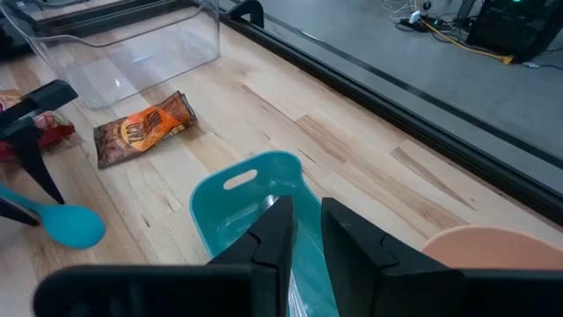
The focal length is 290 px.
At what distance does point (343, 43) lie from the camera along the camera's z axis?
95.06 inches

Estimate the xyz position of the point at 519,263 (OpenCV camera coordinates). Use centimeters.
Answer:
(16.9, 7.4, 20.1)

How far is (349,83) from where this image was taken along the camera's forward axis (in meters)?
0.416

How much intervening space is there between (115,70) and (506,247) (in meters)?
0.454

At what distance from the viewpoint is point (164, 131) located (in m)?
0.348

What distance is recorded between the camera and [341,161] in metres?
0.338

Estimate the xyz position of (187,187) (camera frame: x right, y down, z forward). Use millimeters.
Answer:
(-102, 31, 309)

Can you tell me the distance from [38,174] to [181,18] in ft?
0.868

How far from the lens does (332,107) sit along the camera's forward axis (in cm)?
40.5

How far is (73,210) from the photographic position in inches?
10.66

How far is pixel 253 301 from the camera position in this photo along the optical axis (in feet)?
0.116

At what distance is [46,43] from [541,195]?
55.4 cm

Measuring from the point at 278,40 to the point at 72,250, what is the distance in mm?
422

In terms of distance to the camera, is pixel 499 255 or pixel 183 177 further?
pixel 183 177

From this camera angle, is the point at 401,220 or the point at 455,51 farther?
the point at 455,51

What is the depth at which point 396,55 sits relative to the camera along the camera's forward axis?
2.281m

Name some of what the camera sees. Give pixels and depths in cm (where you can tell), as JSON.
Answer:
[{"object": "peach bowl", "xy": [484, 251], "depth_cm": 20.4}, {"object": "teal container", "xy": [251, 198], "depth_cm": 28.4}, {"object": "clear plastic bin", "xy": [124, 44]}]

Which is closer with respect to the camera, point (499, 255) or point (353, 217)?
point (353, 217)
